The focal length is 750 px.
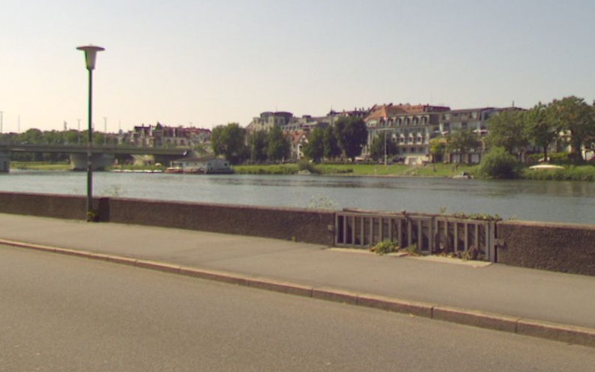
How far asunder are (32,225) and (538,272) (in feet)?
40.2

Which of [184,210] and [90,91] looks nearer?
[184,210]

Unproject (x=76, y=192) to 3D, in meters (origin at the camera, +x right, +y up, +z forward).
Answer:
(-5.95, -0.15, 20.59)

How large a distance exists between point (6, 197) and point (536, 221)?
15336mm

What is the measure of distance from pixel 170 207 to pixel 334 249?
178 inches

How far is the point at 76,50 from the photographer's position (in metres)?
17.5

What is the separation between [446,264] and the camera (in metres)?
10.5

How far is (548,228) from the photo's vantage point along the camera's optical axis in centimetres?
973

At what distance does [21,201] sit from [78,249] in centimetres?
814

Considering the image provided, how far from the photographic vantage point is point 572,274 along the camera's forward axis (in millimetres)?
9481

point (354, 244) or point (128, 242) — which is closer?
point (354, 244)

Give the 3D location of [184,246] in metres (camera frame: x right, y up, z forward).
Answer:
(-1.89, -0.98, 12.83)

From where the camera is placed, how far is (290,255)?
1149 cm

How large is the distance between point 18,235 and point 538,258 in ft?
34.3

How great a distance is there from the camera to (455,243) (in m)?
11.0

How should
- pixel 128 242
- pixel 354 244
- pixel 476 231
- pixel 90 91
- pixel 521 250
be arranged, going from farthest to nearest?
pixel 90 91
pixel 128 242
pixel 354 244
pixel 476 231
pixel 521 250

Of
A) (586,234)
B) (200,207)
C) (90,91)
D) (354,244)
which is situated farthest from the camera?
(90,91)

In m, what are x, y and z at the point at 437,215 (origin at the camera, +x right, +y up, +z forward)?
(2.12, -0.42, 11.21)

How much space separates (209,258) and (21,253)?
389 centimetres

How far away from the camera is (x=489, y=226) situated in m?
10.5

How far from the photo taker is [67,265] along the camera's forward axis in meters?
11.4

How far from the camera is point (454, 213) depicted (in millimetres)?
10886

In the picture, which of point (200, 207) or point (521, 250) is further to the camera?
point (200, 207)
